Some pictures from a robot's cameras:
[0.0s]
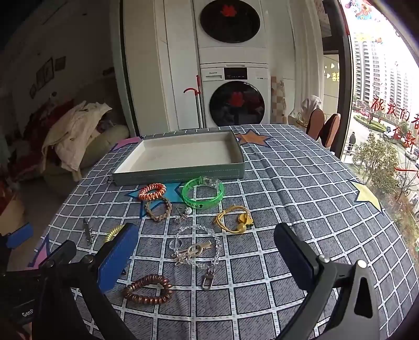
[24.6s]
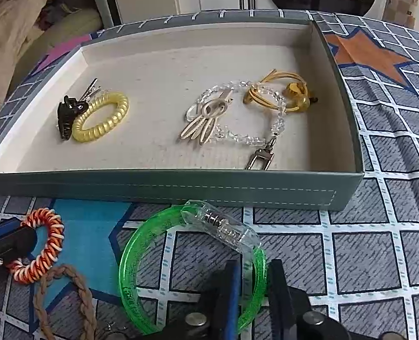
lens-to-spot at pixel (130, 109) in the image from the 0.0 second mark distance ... 109.4 cm.
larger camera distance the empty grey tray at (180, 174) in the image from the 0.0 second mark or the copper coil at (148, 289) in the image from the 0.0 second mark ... The empty grey tray.
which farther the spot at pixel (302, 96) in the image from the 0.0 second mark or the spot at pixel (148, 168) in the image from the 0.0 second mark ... The spot at pixel (302, 96) in the image from the 0.0 second mark.
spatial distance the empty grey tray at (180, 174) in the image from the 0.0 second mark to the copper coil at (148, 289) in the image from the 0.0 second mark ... 21.8 cm.
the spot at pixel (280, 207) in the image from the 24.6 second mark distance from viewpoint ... 13.9 cm.
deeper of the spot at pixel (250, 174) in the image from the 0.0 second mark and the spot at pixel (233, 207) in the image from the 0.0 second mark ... The spot at pixel (250, 174) in the image from the 0.0 second mark.
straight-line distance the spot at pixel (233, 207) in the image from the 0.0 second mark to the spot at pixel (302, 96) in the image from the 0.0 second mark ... 129.5 cm.
